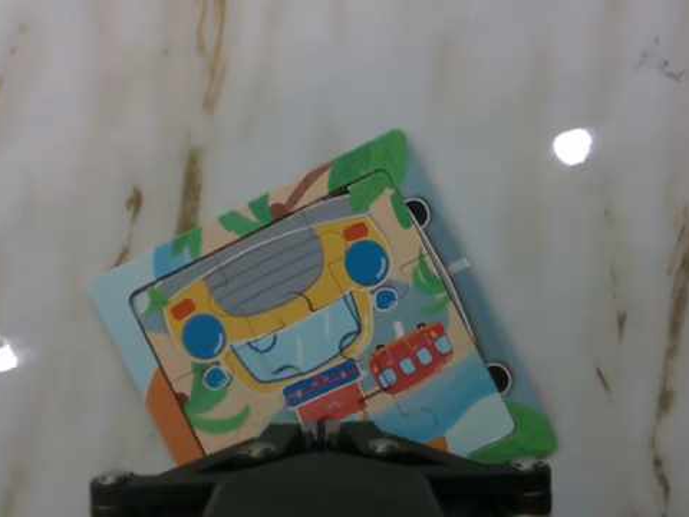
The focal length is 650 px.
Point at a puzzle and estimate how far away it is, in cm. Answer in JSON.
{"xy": [292, 318], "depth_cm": 26.6}
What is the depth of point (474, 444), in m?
0.27
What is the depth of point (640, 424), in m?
0.27
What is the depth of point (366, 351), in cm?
26.6
